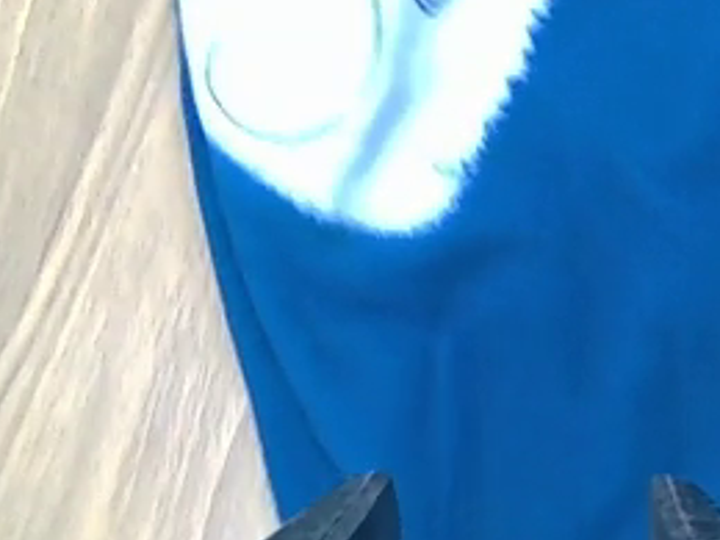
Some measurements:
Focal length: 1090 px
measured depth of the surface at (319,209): 26 centimetres
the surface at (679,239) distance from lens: 24 centimetres
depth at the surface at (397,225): 25 centimetres
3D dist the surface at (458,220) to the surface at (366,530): 13 centimetres
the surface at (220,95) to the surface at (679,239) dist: 11 centimetres
